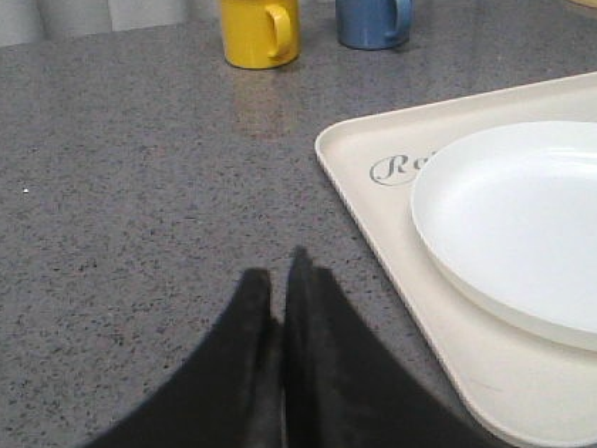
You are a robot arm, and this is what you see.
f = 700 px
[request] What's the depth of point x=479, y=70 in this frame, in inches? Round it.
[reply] 22 in.
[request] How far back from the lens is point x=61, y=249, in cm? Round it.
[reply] That's 40 cm.
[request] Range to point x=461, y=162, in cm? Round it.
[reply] 42 cm, roughly.
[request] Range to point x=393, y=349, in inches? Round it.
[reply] Depth: 13 in.
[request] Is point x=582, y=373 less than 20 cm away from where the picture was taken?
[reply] no
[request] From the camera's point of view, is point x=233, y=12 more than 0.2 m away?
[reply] yes
